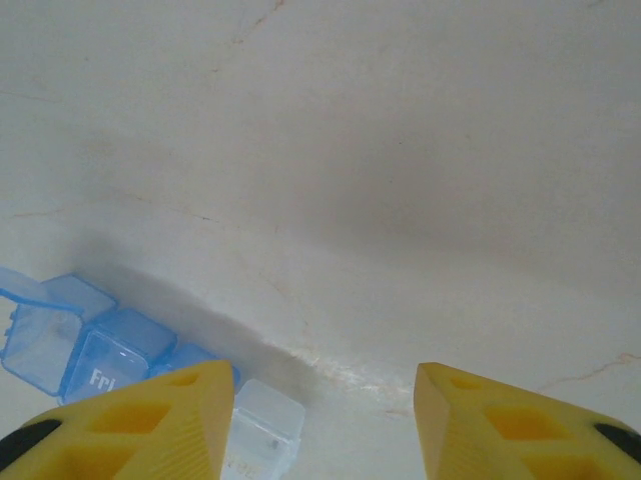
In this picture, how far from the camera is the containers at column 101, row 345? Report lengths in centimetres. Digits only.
13.8
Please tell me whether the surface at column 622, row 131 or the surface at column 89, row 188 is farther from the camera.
surface at column 89, row 188
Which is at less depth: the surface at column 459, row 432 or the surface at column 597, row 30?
surface at column 459, row 432
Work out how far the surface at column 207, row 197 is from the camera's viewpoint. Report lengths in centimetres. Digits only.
14.4
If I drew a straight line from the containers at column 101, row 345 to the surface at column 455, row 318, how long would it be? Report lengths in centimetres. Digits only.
12.5
